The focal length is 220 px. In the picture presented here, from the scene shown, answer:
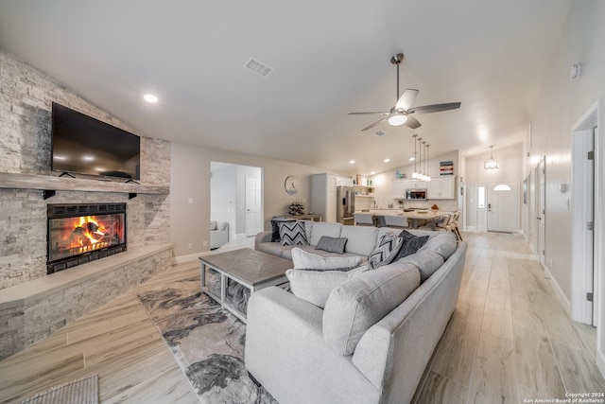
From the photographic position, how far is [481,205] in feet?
29.0

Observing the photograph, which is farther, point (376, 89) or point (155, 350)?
point (376, 89)

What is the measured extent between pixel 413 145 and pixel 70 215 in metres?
7.68

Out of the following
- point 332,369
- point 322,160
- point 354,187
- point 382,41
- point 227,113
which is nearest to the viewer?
point 332,369

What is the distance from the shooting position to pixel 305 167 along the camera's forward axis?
290 inches

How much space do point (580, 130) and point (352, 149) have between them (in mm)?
4431

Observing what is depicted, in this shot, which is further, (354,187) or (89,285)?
(354,187)

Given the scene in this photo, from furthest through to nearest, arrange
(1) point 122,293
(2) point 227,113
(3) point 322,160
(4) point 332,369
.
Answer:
(3) point 322,160
(2) point 227,113
(1) point 122,293
(4) point 332,369

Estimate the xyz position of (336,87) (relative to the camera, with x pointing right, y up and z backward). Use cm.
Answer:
(50, 170, -330)

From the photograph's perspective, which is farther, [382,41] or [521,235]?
[521,235]

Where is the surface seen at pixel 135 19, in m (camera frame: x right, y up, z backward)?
(-1.44, 1.58, -1.92)

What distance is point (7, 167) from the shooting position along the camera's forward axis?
2162 mm

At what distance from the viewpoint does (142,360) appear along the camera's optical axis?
1806 millimetres

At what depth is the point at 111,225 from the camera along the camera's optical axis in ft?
11.3

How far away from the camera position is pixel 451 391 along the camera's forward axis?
149 cm

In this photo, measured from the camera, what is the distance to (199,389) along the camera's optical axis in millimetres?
1514

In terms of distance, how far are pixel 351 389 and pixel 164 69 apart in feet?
10.8

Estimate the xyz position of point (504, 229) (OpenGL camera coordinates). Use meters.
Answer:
(7.69, -1.04, -8.45)

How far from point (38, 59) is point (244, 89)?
2.06 metres

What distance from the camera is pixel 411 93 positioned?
7.94ft

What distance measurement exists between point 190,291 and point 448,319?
10.3ft

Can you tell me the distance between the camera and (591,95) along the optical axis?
1941 mm

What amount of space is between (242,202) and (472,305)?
654cm
